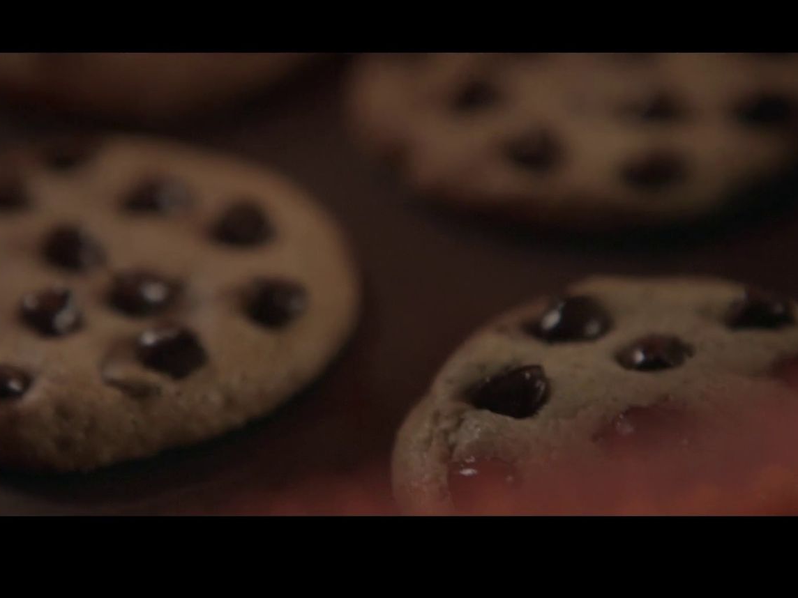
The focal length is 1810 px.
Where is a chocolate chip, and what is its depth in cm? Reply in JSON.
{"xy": [646, 427], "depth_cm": 19.0}
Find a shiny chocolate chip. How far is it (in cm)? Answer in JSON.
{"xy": [512, 392], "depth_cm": 19.7}
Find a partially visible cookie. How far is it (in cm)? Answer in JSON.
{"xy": [95, 301], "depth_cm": 22.4}
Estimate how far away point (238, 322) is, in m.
0.224
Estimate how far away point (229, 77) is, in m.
0.266
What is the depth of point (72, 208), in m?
0.241
